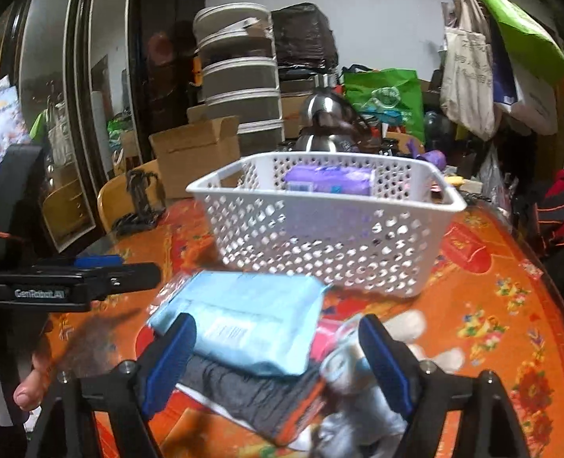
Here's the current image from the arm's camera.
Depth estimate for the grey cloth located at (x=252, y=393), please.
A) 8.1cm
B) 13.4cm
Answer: B) 13.4cm
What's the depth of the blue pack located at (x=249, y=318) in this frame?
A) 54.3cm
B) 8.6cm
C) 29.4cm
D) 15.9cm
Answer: D) 15.9cm
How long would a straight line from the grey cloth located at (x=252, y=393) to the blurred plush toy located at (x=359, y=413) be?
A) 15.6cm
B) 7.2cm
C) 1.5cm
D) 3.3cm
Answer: B) 7.2cm
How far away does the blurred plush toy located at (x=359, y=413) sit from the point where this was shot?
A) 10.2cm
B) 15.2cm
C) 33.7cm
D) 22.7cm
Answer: A) 10.2cm
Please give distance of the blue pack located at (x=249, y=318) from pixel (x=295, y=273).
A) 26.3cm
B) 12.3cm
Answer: B) 12.3cm
